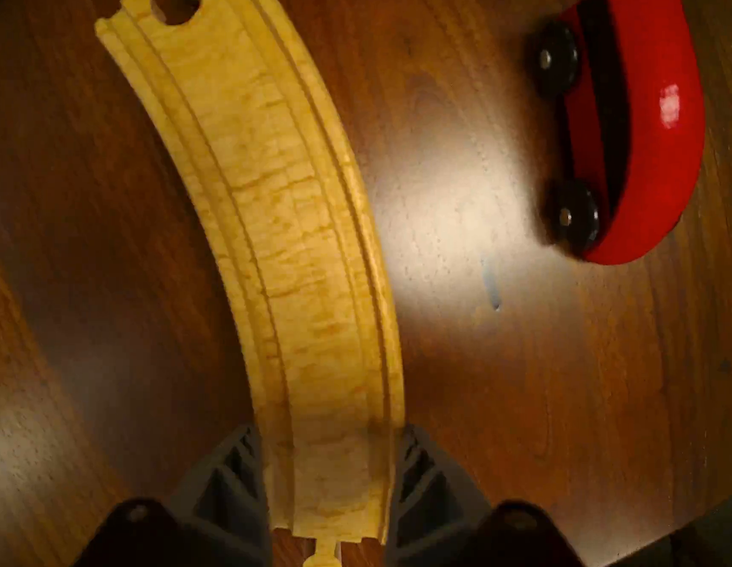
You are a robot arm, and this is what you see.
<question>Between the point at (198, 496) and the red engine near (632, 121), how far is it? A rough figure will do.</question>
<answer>About 12 centimetres apart.</answer>
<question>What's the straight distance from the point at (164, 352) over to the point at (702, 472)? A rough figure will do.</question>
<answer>I get 21 centimetres.</answer>
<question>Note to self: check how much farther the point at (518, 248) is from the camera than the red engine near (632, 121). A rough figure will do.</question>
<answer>It's 4 centimetres farther away.</answer>
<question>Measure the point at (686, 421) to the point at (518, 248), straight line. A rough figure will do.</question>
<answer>Around 10 centimetres, point to point.</answer>
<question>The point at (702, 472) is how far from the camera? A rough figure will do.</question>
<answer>Its depth is about 15 centimetres.</answer>
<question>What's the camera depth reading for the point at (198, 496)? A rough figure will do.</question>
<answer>The depth is 7 centimetres.</answer>
